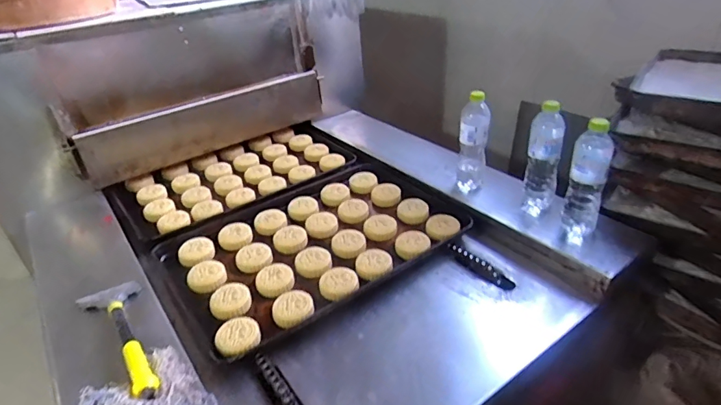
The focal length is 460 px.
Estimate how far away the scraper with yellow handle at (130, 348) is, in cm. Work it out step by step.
Opposite edges: (91, 294), (154, 397)
Actual size ~ 19.4 cm
Apparent size = sqrt((154 - 91)**2 + (397 - 294)**2) = 121 px
Distance from the camera = focal length * actual size / apparent size = 460 * 19.4 / 121 = 73.8 cm
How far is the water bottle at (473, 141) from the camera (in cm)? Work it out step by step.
Opposite edges: (478, 89), (466, 194)
Actual size ~ 24.0 cm
Apparent size = sqrt((478 - 466)**2 + (194 - 89)**2) = 106 px
Distance from the camera = focal length * actual size / apparent size = 460 * 24.0 / 106 = 104.2 cm
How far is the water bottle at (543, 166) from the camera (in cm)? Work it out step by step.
Opposite edges: (552, 100), (533, 216)
Actual size ~ 24.4 cm
Apparent size = sqrt((552 - 533)**2 + (216 - 100)**2) = 118 px
Distance from the camera = focal length * actual size / apparent size = 460 * 24.4 / 118 = 95.1 cm
